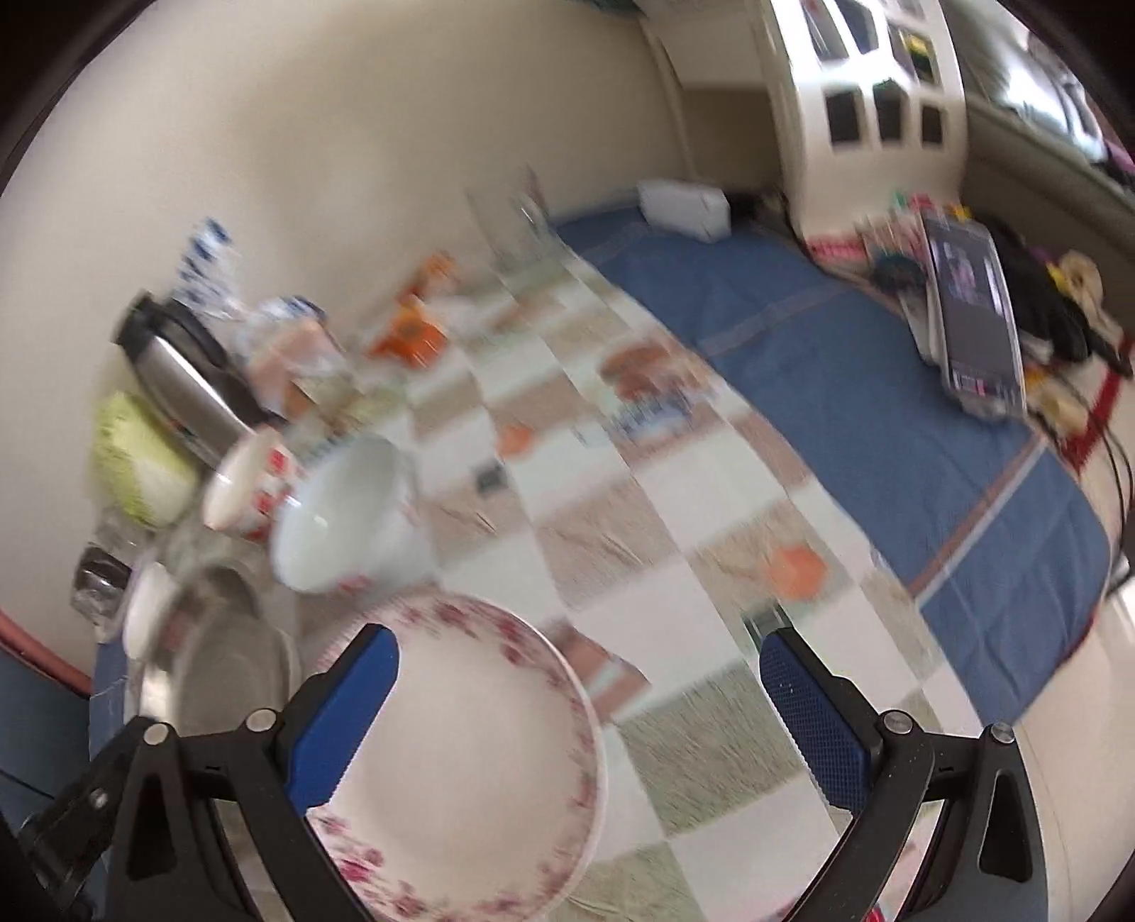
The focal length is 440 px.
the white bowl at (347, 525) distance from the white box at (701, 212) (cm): 44.2
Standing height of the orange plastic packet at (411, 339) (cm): 4.5
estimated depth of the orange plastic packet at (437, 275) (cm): 44.1
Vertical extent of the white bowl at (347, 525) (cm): 5.4
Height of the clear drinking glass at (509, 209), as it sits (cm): 10.2
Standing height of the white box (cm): 4.7
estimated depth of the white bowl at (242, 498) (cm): 33.9
